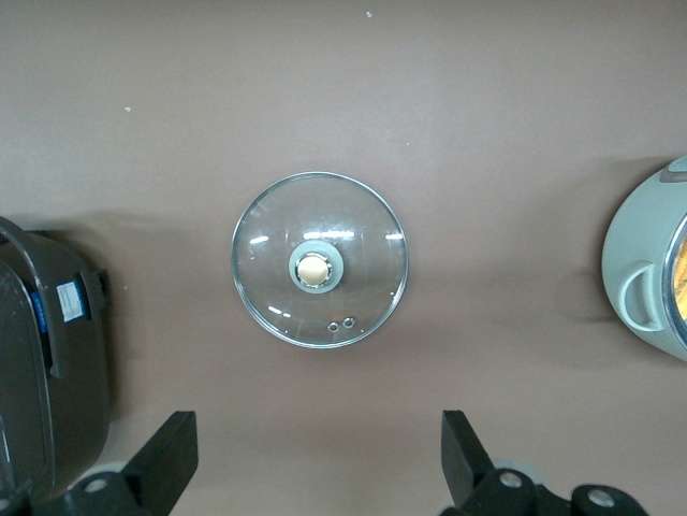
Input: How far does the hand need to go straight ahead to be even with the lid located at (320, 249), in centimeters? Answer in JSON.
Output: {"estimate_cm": 36.7}
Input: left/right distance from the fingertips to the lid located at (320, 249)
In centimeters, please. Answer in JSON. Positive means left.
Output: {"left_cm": 2.4}
